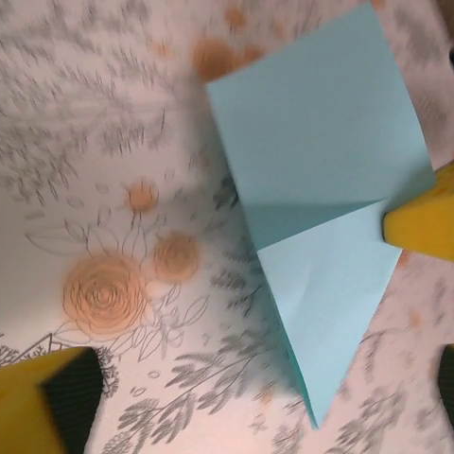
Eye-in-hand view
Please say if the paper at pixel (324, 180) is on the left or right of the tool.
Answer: Easy: right.
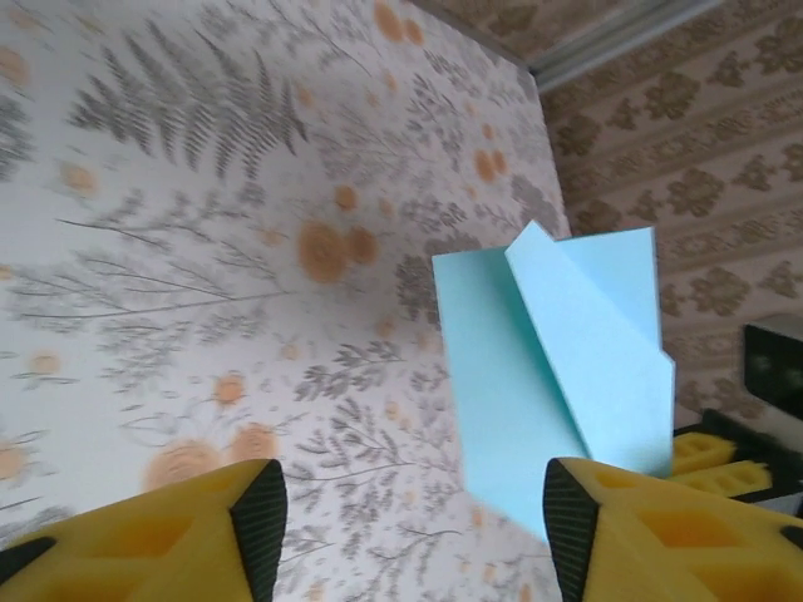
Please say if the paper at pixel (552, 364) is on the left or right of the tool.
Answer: Easy: right.
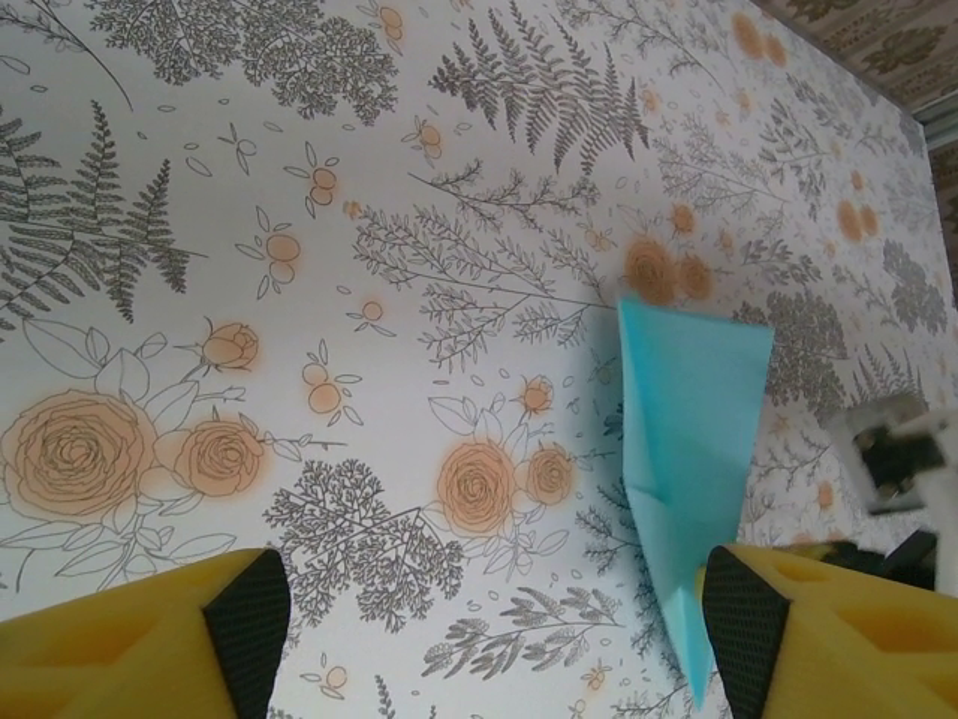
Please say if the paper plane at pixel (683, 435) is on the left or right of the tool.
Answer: Easy: right.
